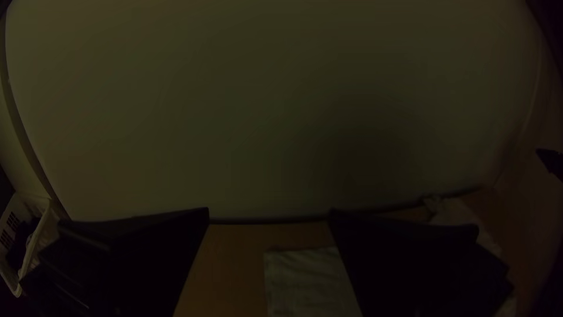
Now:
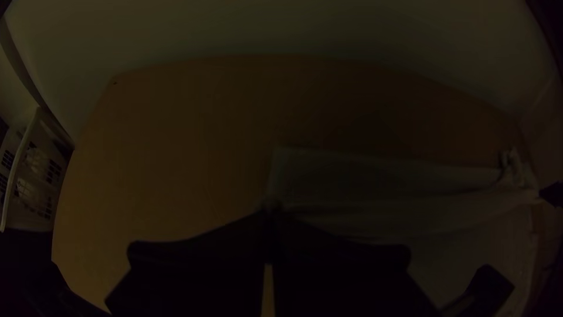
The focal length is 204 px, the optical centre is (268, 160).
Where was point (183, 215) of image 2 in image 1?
out of view
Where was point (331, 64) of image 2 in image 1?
[305, 227]
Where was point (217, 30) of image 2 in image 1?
[215, 205]
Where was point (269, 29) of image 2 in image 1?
[256, 205]
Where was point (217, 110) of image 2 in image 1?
[222, 277]
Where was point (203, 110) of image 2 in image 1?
[211, 276]
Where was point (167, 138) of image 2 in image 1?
[189, 294]
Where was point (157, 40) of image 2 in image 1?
[166, 203]
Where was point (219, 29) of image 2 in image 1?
[217, 204]
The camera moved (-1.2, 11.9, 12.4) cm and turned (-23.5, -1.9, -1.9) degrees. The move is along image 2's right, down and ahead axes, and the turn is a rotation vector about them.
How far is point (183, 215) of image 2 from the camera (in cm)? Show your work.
Match in image 1: out of view, so can't triangulate
Depth ≈ 16.8 cm
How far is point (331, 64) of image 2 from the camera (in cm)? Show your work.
Match in image 1: (305, 227)
Lens distortion: too large to triangulate
Depth ≈ 27.6 cm
